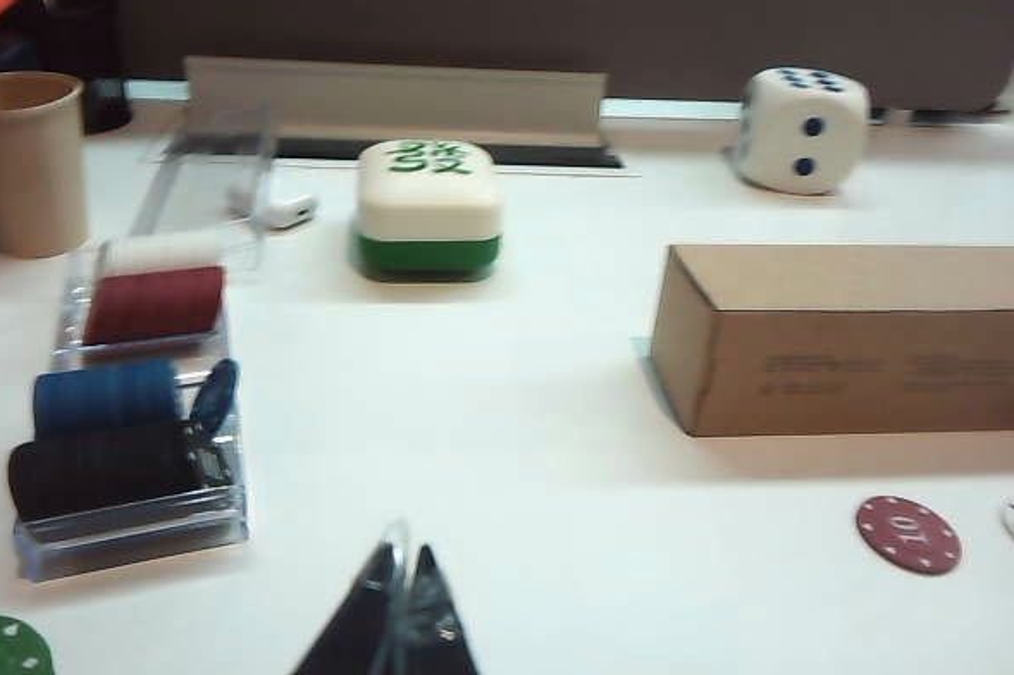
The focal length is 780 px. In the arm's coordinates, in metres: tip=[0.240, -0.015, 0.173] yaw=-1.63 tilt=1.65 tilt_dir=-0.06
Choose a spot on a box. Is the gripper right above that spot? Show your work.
Box: at (840, 341)
Spot straight below the gripper: below the picture
Error right in the picture ~ 0.167 m
Error up in the picture ~ 0.225 m
Picture right, in the arm's axes = (cos(yaw), sin(yaw)) = (cos(-1.63), sin(-1.63)) = (-0.059, -0.998)
Picture up, in the arm's axes = (-sin(yaw), cos(yaw)) = (0.998, -0.059)
Move = error right * picture right + error up * picture up = 0.167 * (-0.059, -0.998) + 0.225 * (0.998, -0.059) = (0.215, -0.180) m
Goal = tip + move = (0.240, -0.015) + (0.215, -0.180) = (0.455, -0.195) m
Distance to move = sqrt(0.215**2 + (-0.180)**2) = 0.280 m
Lined up (within 0.02 m)? 0.280 >= 0.02, so no
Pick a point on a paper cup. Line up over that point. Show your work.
Paper cup: at (16, 159)
Spot straight below the gripper: below the picture
Error right in the picture ~ -0.241 m
Error up in the picture ~ 0.339 m
Picture right, in the arm's axes = (cos(yaw), sin(yaw)) = (cos(-1.63), sin(-1.63)) = (-0.059, -0.998)
Picture up, in the arm's axes = (-sin(yaw), cos(yaw)) = (0.998, -0.059)
Move = error right * picture right + error up * picture up = -0.241 * (-0.059, -0.998) + 0.339 * (0.998, -0.059) = (0.353, 0.221) m
Goal = tip + move = (0.240, -0.015) + (0.353, 0.221) = (0.593, 0.206) m
Distance to move = sqrt(0.353**2 + 0.221**2) = 0.416 m
Lined up before moving (within 0.02 m)? 0.416 >= 0.02, so no
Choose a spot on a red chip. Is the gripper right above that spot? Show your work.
Red chip: at (909, 534)
Spot straight below the gripper: below the picture
Error right in the picture ~ 0.181 m
Error up in the picture ~ 0.168 m
Picture right, in the arm's axes = (cos(yaw), sin(yaw)) = (cos(-1.63), sin(-1.63)) = (-0.059, -0.998)
Picture up, in the arm's axes = (-sin(yaw), cos(yaw)) = (0.998, -0.059)
Move = error right * picture right + error up * picture up = 0.181 * (-0.059, -0.998) + 0.168 * (0.998, -0.059) = (0.157, -0.191) m
Goal = tip + move = (0.240, -0.015) + (0.157, -0.191) = (0.397, -0.206) m
Distance to move = sqrt(0.157**2 + (-0.191)**2) = 0.247 m
Lined up (within 0.02 m)? 0.247 >= 0.02, so no
